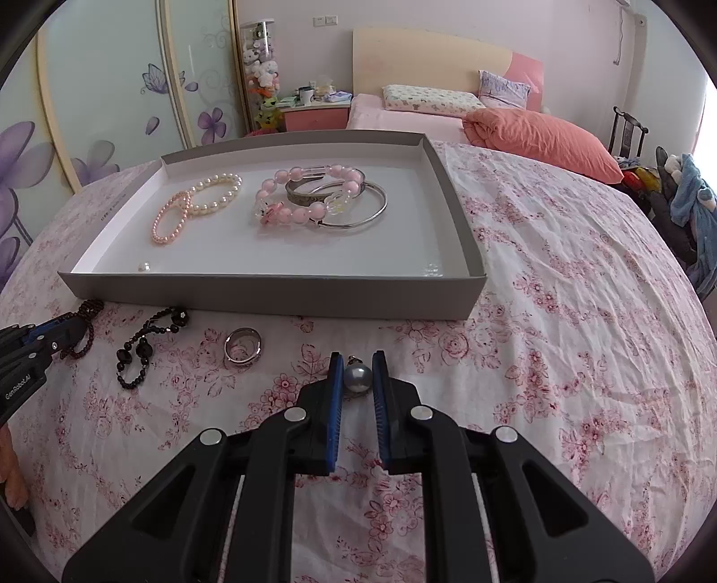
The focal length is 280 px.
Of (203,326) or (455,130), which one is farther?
(455,130)

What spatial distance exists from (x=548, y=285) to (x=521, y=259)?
0.028 meters

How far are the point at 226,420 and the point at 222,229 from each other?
0.149 meters

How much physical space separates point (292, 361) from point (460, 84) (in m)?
2.203

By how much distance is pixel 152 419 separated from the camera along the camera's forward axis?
0.103 meters

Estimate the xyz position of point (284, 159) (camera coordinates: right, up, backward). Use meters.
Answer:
(-0.079, 0.140, -0.266)

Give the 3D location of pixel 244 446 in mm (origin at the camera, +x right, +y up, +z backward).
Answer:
(-32, -44, -65)

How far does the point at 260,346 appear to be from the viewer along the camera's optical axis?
0.131 meters

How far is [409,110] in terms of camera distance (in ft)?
4.485

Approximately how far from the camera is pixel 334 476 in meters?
0.095

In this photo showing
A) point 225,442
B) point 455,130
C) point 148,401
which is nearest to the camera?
point 225,442

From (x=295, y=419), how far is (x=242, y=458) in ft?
0.064

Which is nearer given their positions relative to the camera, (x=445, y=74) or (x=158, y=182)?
(x=158, y=182)

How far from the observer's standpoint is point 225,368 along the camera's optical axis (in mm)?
126

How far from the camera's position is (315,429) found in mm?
70

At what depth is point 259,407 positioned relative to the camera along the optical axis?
0.114 m

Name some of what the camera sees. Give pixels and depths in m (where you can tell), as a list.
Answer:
- silver ring [242, 344]
- grey pearl pendant [356, 378]: 0.114 m
- black bead bracelet [144, 345]

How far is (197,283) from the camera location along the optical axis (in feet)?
0.407
